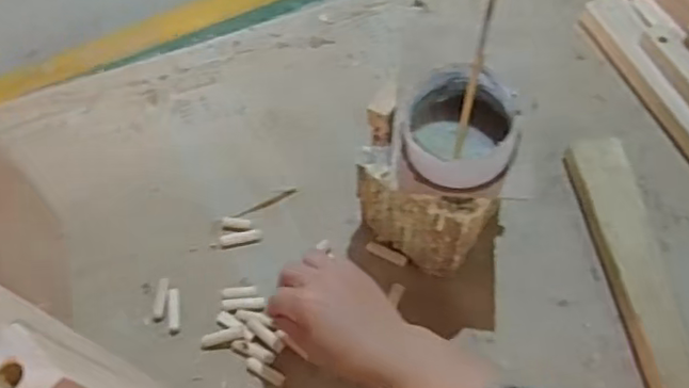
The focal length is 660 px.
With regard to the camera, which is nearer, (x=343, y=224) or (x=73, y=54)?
(x=343, y=224)

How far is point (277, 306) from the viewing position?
1.667 ft

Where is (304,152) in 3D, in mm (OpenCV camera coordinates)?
(-43, -44, 708)

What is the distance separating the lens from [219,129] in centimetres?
72.6

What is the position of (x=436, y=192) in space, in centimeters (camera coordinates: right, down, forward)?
(7.2, -0.1, 51.5)

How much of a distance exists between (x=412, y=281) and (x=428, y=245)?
5.8 cm

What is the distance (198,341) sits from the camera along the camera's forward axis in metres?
0.607

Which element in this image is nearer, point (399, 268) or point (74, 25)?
point (399, 268)

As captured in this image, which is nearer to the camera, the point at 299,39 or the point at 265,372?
the point at 265,372

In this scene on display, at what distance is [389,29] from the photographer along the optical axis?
76.6 centimetres

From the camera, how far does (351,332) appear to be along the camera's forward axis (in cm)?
46.1

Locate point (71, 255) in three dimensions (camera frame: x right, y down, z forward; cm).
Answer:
(-27.0, 6.1, 64.9)

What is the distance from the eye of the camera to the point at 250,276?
63.4 cm

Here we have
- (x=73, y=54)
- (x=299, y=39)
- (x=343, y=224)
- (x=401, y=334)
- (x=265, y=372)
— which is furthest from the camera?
(x=73, y=54)

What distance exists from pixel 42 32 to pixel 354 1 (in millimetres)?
1415

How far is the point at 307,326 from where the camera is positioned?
47.2 centimetres

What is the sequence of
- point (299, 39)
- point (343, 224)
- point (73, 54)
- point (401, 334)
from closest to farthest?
point (401, 334) → point (343, 224) → point (299, 39) → point (73, 54)

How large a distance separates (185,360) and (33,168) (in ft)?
0.901

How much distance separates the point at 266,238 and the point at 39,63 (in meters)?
1.490

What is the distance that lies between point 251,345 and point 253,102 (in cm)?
28.5

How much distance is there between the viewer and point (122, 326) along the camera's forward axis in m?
0.612

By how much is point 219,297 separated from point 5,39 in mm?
1609

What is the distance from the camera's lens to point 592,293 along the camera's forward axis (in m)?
0.609
